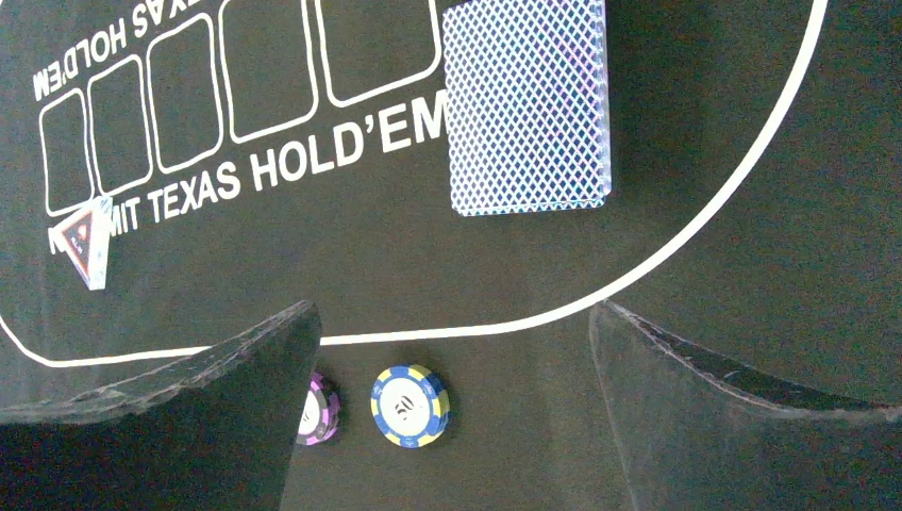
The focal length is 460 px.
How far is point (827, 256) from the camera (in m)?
0.155
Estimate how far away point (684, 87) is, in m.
0.173
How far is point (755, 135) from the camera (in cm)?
16.3
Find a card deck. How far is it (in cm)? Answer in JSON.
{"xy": [529, 106], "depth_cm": 18.3}
